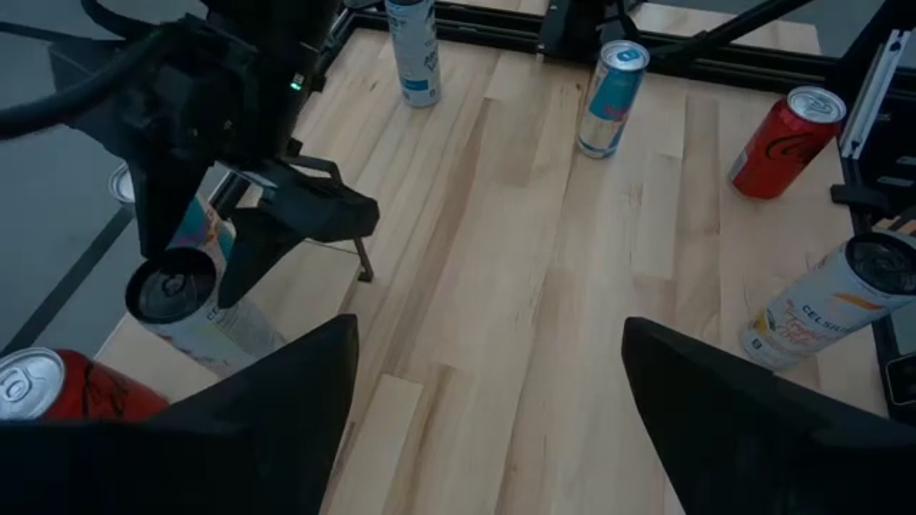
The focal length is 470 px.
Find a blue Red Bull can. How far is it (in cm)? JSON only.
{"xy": [624, 56], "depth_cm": 50.6}
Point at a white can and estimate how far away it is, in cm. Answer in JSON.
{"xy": [424, 87], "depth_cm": 63.0}
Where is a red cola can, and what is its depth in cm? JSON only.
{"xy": [59, 386], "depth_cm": 28.7}
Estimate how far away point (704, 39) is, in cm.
64.4
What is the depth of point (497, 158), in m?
0.607
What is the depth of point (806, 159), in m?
0.507
